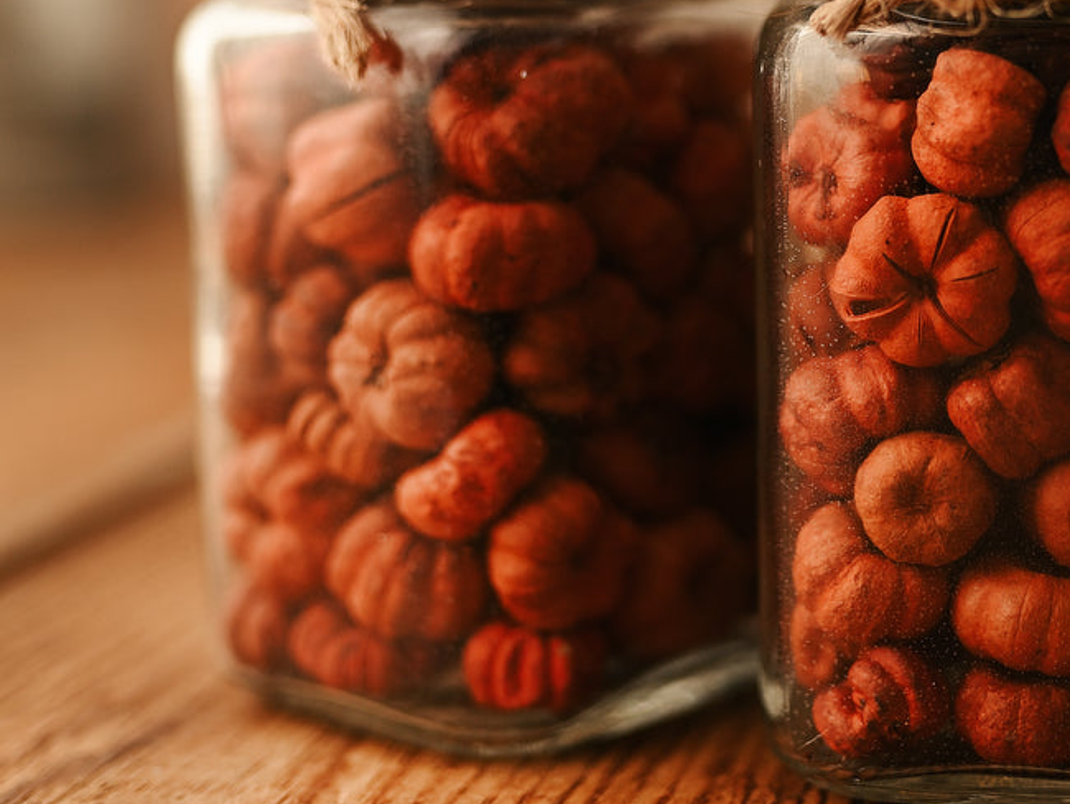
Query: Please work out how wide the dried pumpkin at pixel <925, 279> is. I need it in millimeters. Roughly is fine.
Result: Somewhere near 20 mm.
